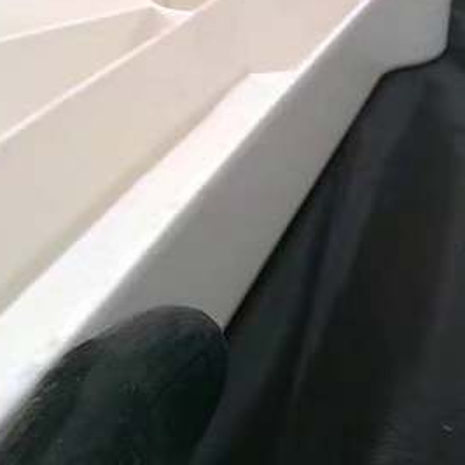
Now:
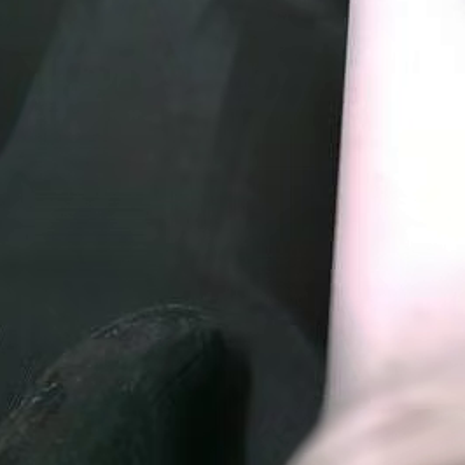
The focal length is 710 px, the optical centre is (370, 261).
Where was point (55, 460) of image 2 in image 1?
on the gripper
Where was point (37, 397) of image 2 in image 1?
on the gripper
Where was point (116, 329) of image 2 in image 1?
on the gripper
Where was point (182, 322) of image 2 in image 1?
on the gripper
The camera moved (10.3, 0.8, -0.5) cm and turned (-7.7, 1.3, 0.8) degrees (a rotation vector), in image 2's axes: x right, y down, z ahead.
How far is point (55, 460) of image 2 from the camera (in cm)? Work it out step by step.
Match in image 1: it moves with the camera, so can't triangulate
Depth by eye ≈ 6.1 cm
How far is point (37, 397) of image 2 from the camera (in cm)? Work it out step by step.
Match in image 1: it moves with the camera, so can't triangulate
Depth by eye ≈ 6.8 cm
